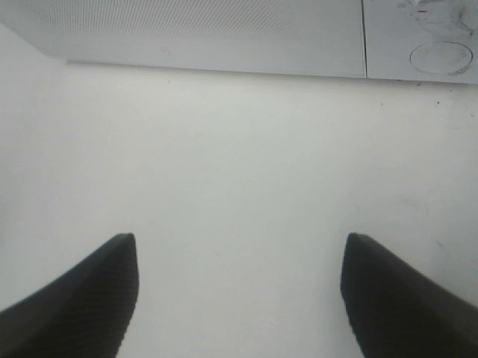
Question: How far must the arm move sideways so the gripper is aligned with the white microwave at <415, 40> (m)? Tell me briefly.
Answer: From here, 0.112m right.

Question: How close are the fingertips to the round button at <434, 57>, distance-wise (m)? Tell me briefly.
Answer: Estimated at 0.204m.

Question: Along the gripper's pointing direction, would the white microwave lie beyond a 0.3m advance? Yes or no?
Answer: No.

